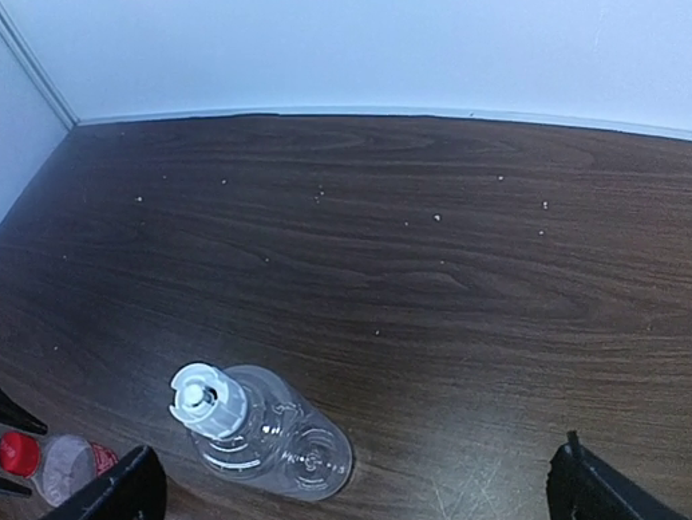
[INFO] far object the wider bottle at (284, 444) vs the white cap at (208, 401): The wider bottle.
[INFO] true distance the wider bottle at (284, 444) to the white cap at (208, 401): 6 centimetres.
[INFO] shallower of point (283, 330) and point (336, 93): Point (283, 330).
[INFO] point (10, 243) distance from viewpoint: 64 centimetres.
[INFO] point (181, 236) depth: 53 centimetres.
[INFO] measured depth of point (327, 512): 32 centimetres.
